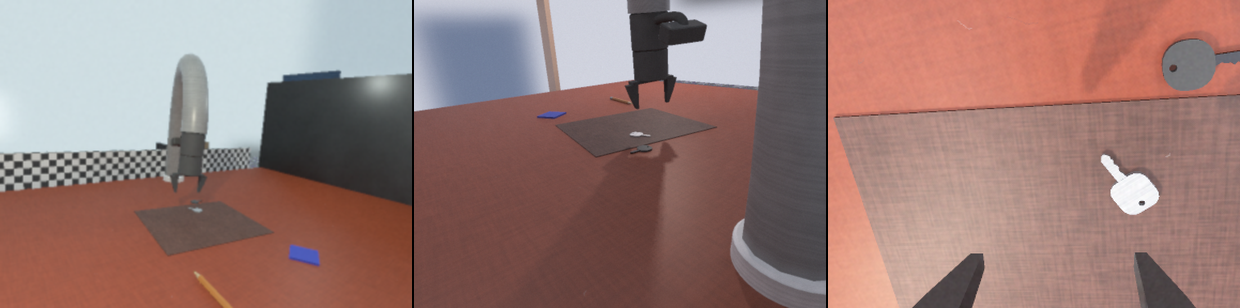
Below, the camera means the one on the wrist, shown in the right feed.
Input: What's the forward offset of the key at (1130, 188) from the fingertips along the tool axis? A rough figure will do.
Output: I'd say 2 inches.
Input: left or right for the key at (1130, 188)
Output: The key at (1130, 188)? right.
